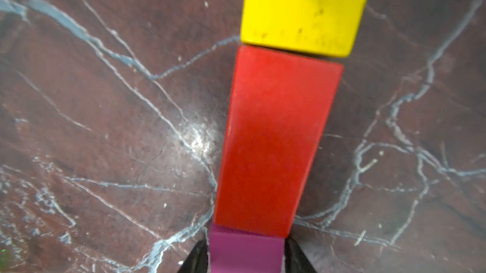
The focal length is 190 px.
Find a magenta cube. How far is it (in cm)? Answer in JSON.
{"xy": [245, 261], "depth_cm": 8.1}
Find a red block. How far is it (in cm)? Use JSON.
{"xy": [275, 143], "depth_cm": 6.1}
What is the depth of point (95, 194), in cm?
9.5
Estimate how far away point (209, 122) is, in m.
0.077
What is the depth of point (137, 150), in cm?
8.4
